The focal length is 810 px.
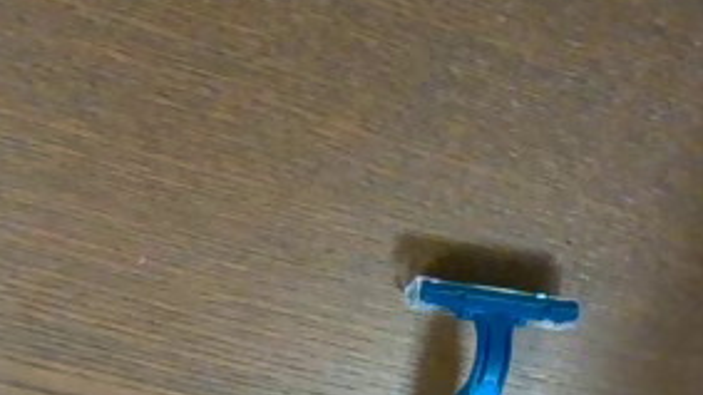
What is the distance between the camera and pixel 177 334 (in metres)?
0.212

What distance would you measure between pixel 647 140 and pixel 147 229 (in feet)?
0.418

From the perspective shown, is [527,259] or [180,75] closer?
[180,75]

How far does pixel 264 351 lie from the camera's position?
217 millimetres

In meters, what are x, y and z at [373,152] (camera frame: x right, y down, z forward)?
(0.005, -0.011, 0.209)

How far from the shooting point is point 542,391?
0.234 m

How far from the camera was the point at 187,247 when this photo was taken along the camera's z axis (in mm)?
207

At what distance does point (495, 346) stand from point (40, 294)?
0.119 meters

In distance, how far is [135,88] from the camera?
0.194 meters

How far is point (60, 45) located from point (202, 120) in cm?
3.9

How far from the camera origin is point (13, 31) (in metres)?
0.186

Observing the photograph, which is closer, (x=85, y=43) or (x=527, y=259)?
(x=85, y=43)

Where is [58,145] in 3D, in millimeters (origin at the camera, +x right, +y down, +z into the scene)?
(-73, -13, 194)

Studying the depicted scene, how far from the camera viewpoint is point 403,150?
21.0cm

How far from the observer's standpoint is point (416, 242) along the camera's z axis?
217 millimetres

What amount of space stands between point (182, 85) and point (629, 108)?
0.110 metres

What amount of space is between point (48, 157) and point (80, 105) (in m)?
0.016

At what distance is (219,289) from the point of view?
0.692 feet

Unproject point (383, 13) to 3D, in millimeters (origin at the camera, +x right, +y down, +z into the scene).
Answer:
(7, -43, 200)

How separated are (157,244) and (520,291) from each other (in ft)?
0.308

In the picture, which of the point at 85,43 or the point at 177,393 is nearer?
the point at 85,43
